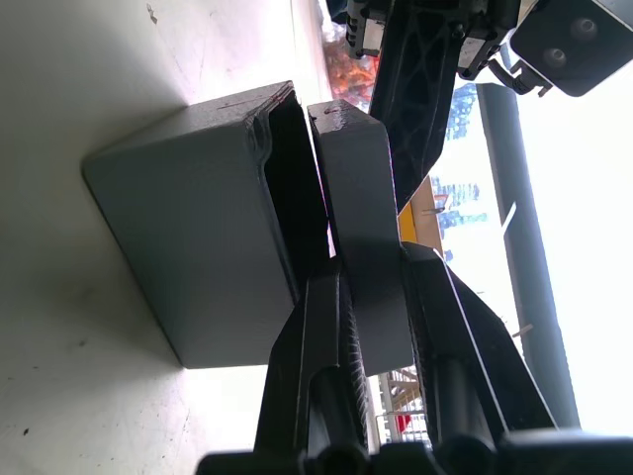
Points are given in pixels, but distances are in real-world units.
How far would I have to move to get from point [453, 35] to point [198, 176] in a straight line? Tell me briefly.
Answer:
Somewhere around 0.092 m.
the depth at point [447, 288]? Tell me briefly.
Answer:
Depth: 0.072 m.
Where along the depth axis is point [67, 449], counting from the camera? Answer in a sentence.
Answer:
The depth is 0.086 m.
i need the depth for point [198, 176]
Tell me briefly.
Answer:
0.095 m from the camera.
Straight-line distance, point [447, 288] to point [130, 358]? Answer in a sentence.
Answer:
I'd say 0.087 m.
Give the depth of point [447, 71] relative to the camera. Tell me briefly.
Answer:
0.123 m or so.
